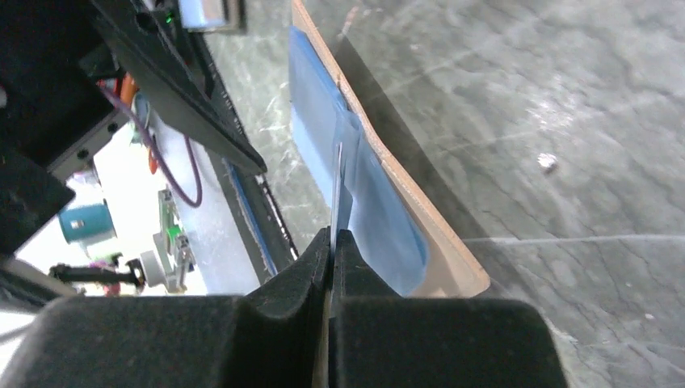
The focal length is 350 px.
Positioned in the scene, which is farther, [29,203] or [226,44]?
[226,44]

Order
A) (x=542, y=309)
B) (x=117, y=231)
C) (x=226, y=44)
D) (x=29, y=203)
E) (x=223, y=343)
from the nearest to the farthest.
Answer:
(x=223, y=343) < (x=542, y=309) < (x=29, y=203) < (x=226, y=44) < (x=117, y=231)

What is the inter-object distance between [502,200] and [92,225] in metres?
2.875

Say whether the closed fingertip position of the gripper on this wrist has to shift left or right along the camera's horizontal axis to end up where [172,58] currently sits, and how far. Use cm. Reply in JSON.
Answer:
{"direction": "left", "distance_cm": 7.3}

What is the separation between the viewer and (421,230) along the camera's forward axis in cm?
13.5

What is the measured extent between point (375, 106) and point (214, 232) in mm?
432

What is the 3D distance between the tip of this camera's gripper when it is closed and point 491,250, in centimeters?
6.6

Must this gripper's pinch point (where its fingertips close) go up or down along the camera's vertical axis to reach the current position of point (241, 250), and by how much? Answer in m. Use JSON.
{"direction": "down", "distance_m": 0.053}

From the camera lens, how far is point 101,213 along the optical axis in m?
2.410

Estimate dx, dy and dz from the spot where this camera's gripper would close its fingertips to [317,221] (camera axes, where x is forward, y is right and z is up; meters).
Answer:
(0.117, -0.018, -0.003)

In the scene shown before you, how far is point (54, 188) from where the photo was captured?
0.538ft

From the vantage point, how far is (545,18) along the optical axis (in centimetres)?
11.1

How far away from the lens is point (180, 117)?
176mm

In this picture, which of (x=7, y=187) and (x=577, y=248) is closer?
(x=577, y=248)

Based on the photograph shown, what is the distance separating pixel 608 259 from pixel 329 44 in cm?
17.0

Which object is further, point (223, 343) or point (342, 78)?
point (342, 78)

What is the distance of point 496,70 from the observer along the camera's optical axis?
12.7 cm

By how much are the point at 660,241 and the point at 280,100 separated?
23.6cm

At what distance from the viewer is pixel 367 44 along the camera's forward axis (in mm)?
178

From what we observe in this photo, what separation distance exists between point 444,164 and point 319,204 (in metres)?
0.122

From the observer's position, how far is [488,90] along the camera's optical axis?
13.2cm

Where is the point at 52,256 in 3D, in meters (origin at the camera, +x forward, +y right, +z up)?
(2.293, -1.958, -0.425)

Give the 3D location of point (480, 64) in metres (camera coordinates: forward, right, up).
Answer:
(0.132, 0.050, 0.048)

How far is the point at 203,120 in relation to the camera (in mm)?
165

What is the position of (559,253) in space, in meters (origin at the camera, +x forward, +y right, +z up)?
(0.125, 0.076, -0.022)

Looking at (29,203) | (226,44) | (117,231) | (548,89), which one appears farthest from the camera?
(117,231)

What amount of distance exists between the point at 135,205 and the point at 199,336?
2882mm
